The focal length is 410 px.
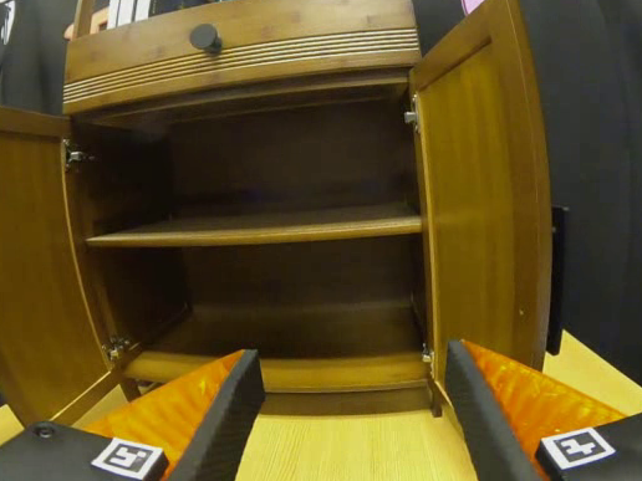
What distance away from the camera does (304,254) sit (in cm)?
85.6

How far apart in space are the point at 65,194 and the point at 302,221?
359mm

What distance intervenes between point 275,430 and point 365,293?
40.0 cm

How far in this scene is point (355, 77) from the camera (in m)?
0.45

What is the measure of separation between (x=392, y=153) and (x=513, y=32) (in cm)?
59.1

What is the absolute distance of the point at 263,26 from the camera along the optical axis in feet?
1.43

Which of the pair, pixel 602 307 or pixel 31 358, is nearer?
pixel 31 358

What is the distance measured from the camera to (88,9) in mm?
486

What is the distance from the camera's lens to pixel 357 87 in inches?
18.44

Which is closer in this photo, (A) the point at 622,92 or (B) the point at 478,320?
(B) the point at 478,320

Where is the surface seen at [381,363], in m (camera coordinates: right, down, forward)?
(0.096, 0.233, 0.624)

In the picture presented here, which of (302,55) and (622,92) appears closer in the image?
(302,55)

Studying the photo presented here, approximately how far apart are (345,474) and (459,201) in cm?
42.1

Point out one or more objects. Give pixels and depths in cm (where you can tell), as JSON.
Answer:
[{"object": "bare inner shelf", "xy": [254, 226]}, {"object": "wooden shoe cabinet", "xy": [241, 42], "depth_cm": 44.3}]

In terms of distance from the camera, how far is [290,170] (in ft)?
2.67

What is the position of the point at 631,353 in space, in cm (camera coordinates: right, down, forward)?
(83.8, 40.3, 81.4)

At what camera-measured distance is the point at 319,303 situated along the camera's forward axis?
877mm

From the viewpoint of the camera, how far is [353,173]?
2.610 feet
